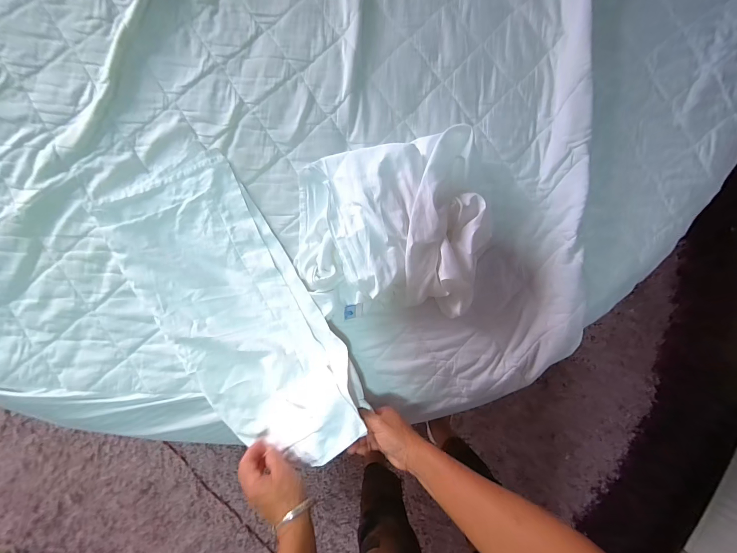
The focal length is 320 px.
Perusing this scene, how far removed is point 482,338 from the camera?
59.0cm

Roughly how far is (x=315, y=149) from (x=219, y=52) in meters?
0.23

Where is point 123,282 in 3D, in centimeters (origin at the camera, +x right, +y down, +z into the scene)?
(-40.8, 1.1, 53.7)

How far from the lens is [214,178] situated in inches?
21.84

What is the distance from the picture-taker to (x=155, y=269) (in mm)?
527

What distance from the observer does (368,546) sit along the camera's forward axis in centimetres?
61.9

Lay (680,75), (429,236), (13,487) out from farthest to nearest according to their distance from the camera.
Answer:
1. (13,487)
2. (680,75)
3. (429,236)

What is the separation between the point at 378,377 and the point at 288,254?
26.7 centimetres

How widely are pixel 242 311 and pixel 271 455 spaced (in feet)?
0.75

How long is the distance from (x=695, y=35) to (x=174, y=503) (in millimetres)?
1771

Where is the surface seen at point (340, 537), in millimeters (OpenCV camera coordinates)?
(-91, 836, 1038)

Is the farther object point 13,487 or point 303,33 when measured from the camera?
point 13,487

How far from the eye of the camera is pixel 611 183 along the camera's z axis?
612mm

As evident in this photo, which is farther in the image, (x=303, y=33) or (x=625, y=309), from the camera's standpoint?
(x=625, y=309)

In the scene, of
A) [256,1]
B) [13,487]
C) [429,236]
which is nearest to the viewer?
[429,236]

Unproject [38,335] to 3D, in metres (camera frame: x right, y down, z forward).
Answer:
(-0.546, 0.098, 0.535)

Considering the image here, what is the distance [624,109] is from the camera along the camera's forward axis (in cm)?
61.9

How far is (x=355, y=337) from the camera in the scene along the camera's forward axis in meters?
0.57

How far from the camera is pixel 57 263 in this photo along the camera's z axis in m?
0.54

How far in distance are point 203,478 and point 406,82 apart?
1227 mm

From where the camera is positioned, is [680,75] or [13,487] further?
[13,487]

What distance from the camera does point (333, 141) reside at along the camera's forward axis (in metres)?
0.58

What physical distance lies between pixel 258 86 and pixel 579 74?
57.4 centimetres
